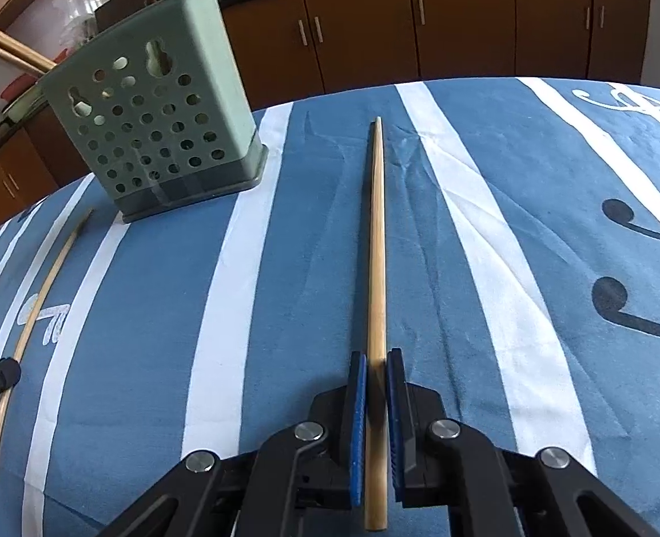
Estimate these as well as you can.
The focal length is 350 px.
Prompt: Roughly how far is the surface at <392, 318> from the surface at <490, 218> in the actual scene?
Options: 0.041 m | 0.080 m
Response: 0.080 m

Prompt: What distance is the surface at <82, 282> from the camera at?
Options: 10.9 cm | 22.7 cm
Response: 22.7 cm

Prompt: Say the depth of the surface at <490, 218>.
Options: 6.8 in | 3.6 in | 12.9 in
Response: 6.8 in

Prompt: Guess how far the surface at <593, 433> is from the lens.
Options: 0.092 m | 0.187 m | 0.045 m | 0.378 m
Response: 0.092 m

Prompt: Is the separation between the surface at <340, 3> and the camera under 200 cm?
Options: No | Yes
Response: Yes

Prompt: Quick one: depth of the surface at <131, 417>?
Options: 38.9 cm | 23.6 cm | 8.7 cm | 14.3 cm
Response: 14.3 cm

